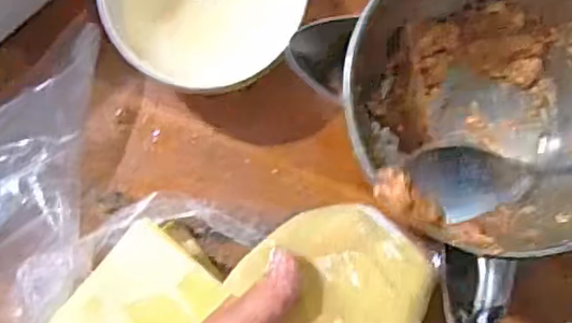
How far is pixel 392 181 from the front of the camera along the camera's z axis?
0.915ft

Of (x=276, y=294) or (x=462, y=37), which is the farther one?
(x=462, y=37)

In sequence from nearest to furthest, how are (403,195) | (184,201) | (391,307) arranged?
1. (403,195)
2. (391,307)
3. (184,201)

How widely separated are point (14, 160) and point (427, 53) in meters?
0.256

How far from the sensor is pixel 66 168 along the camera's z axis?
15.34 inches

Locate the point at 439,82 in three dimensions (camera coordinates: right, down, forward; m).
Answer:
(0.097, -0.050, 0.406)

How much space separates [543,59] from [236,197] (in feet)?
0.687

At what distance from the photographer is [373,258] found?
1.030 ft

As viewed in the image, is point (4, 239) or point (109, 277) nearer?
point (109, 277)

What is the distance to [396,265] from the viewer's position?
0.312m

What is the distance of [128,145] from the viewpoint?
40.9 cm

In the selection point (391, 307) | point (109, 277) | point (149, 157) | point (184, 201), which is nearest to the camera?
point (391, 307)

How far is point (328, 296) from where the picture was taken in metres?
0.309

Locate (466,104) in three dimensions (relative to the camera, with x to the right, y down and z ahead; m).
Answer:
(0.115, -0.036, 0.411)

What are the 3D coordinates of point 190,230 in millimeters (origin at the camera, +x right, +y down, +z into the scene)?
(-59, 43, 397)

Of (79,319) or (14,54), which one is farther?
(14,54)

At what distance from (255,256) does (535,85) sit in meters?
0.223

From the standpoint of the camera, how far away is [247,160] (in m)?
0.413

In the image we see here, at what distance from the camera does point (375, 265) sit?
31.3 centimetres

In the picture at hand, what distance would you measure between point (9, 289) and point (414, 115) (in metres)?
0.271

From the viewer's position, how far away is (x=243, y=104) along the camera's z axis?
1.372ft

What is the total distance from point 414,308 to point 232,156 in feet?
0.524
